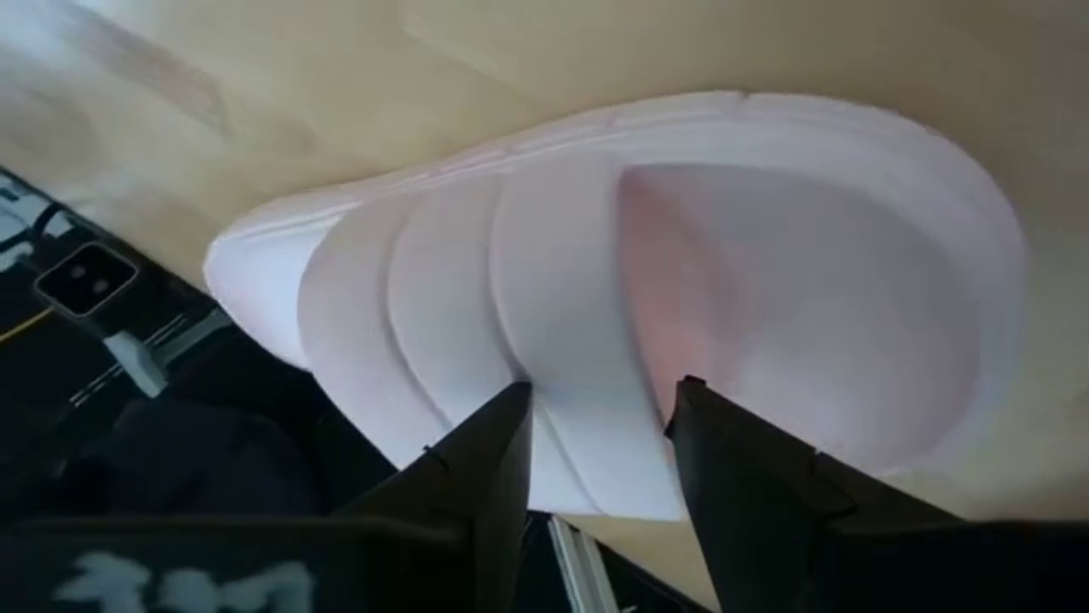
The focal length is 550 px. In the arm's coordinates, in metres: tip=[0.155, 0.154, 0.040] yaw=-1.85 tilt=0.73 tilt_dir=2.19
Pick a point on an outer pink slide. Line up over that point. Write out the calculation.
Outer pink slide: at (751, 240)
Where the gripper would land: (607, 390)
Offset right in the image ≈ 0.014 m
Offset up in the image ≈ 0.023 m
Image right, in the arm's axes = (cos(yaw), sin(yaw)) = (cos(-1.85), sin(-1.85)) = (-0.276, -0.961)
Image up, in the arm's axes = (-sin(yaw), cos(yaw)) = (0.961, -0.276)
Move = offset right * image right + offset up * image up = 0.014 * (-0.276, -0.961) + 0.023 * (0.961, -0.276) = (0.018, -0.020) m
Goal = tip + move = (0.155, 0.154) + (0.018, -0.020) = (0.173, 0.134) m
Length of the move = sqrt(0.018^2 + (-0.020)^2) = 0.027 m
Lined up before the move (within 0.02 m)? 0.027 >= 0.02, so no
